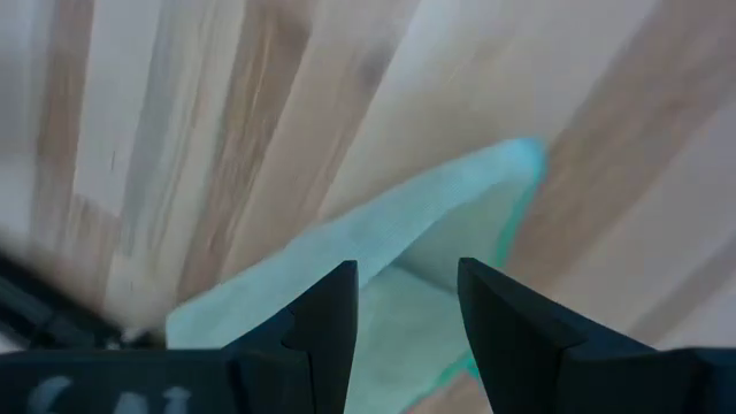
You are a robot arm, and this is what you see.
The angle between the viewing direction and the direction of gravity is 25 degrees.
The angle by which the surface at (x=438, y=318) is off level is 4 degrees.
